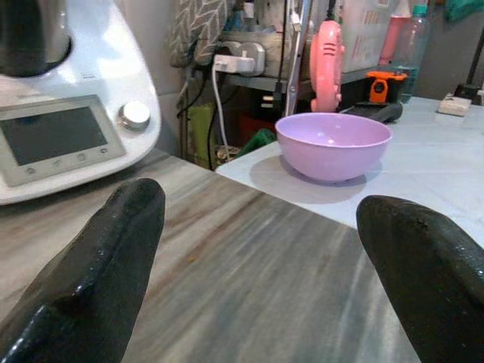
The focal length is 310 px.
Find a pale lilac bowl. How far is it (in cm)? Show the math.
Position in the image: (333, 147)
Edge pixels: (281, 147), (386, 147)
Span in pixels = 386 − 281 = 105 px
Real span ≈ 12.1 cm
Distance = focal length × real span / span in pixels = 310 × 12.1 / 105 = 35.7 cm
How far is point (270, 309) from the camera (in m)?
0.21
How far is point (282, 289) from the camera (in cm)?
22.7
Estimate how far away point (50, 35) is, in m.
0.37
